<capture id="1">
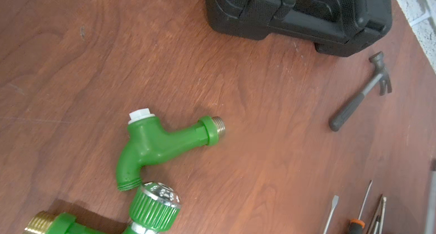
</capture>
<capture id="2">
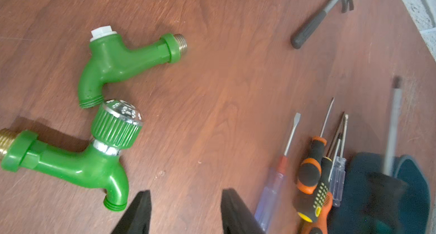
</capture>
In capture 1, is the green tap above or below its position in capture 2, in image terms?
Below.
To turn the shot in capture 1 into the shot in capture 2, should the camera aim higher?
No.
